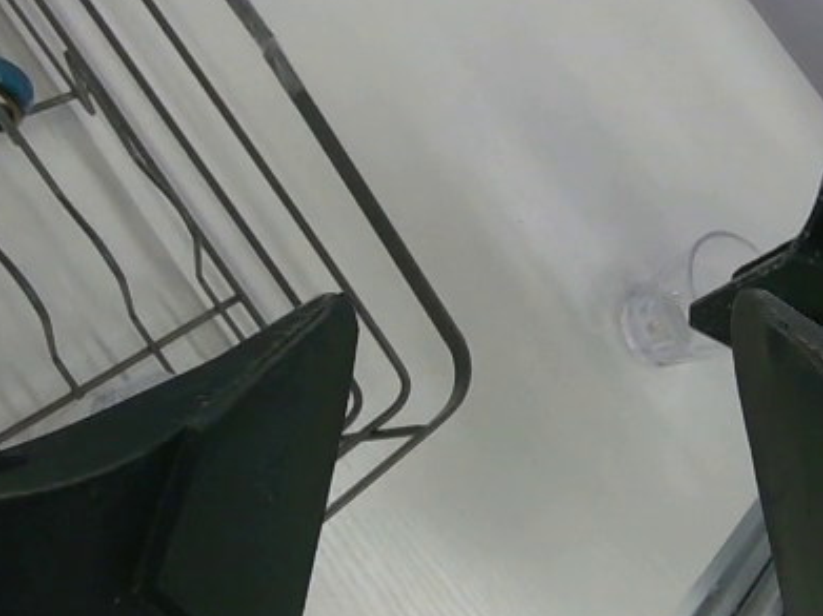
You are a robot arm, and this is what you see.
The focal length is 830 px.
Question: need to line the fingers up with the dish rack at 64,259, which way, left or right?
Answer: left

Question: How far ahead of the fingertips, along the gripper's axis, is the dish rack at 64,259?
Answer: 11.5 centimeters

